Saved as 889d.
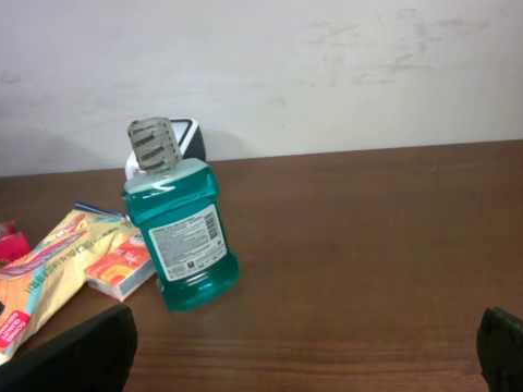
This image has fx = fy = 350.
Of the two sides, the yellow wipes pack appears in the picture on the left.
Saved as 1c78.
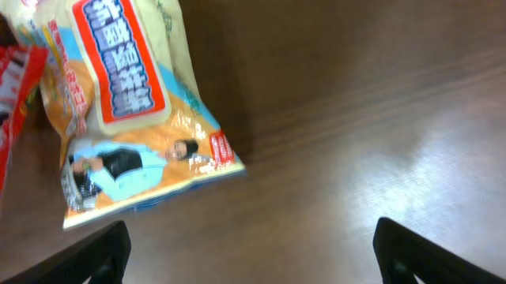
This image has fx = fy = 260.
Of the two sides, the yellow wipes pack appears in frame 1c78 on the left.
